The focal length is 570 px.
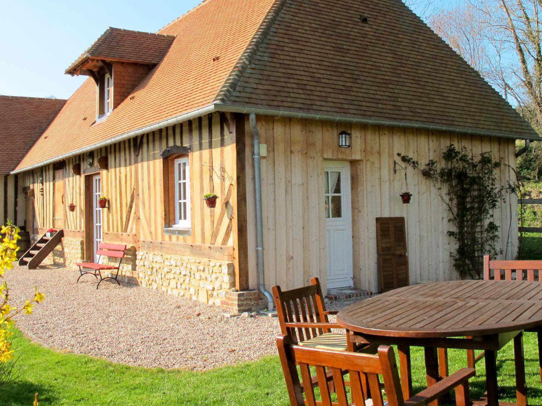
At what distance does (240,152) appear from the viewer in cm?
820

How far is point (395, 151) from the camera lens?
32.6 ft

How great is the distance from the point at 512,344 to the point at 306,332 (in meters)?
2.73

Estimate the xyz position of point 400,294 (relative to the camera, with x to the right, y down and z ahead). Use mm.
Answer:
(1017, 717, 4497)

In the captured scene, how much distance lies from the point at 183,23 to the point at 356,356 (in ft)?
44.0

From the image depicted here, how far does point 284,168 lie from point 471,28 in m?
17.8

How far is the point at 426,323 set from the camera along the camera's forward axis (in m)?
3.27

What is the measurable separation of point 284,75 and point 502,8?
13.9 m

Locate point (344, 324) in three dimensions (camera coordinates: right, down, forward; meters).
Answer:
(0.43, 0.72, 3.39)

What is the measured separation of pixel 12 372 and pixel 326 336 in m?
2.97

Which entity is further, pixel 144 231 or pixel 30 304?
pixel 144 231

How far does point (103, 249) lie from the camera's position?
40.4 ft

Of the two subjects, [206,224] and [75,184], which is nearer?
[206,224]

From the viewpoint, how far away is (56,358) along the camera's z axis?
6.02 m

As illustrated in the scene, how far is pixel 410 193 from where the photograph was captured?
33.3 feet

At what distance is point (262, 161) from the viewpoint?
27.4ft

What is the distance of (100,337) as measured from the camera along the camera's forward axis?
7083mm

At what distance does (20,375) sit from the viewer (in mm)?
5315

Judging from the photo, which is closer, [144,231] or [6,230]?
[6,230]

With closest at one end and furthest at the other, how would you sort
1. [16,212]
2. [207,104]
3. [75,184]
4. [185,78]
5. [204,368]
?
[204,368] < [207,104] < [185,78] < [75,184] < [16,212]

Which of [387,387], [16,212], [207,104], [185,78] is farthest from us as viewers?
[16,212]

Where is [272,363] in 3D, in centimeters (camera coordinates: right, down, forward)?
(2, 154, 555)

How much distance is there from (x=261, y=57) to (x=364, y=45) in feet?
8.65
